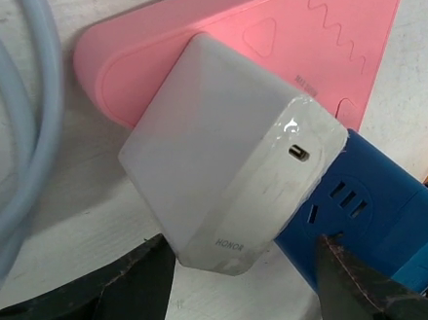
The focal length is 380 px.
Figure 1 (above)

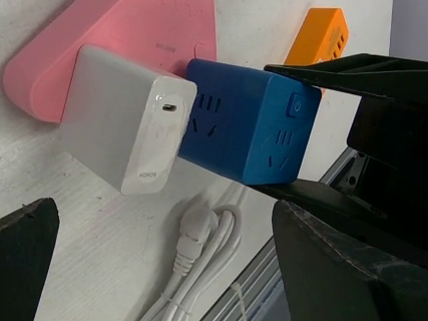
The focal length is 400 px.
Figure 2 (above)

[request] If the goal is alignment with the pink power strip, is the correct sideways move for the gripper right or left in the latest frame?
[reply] Left.
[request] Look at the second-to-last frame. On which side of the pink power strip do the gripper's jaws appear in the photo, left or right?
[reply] Left.
